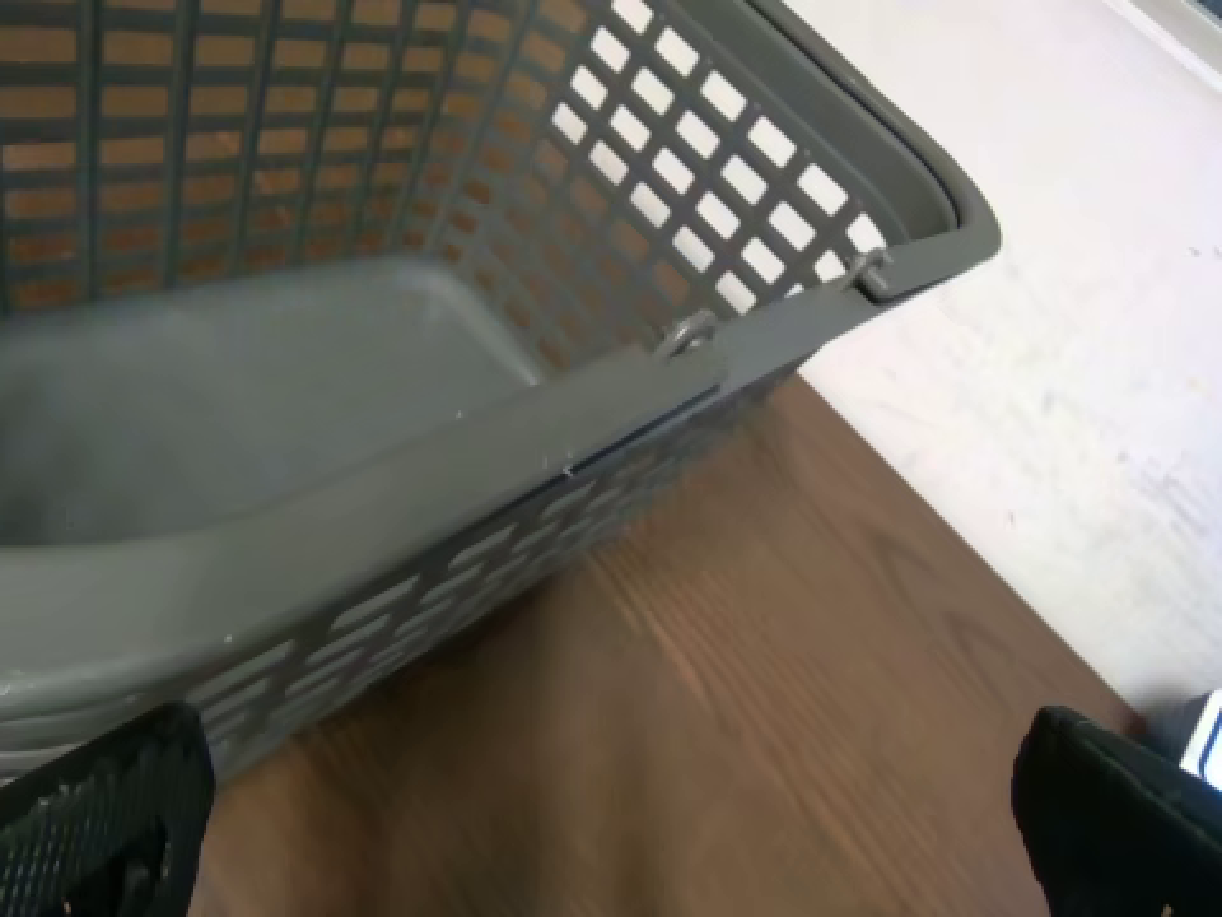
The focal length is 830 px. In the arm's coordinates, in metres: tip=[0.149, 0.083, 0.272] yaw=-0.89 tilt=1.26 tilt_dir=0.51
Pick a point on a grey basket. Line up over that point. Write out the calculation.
Grey basket: pixel (630, 156)
Where the gripper would land: below the image
Offset right in the image ≈ 0.060 m
Offset up in the image ≈ 0.376 m
Image right, in the arm's axes = (cos(yaw), sin(yaw)) = (cos(-0.89), sin(-0.89)) = (0.629, -0.777)
Image up, in the arm's axes = (-sin(yaw), cos(yaw)) = (0.777, 0.629)
Move = offset right · image right + offset up · image up = 0.060 · (0.629, -0.777) + 0.376 · (0.777, 0.629) = (0.330, 0.190) m
Goal = tip + move = (0.149, 0.083) + (0.330, 0.190) = (0.479, 0.273) m
Length of the move = √(0.330² + 0.190²) = 0.381 m
Lined up before moving (within 0.02 m)? 0.381 ≥ 0.02, so no
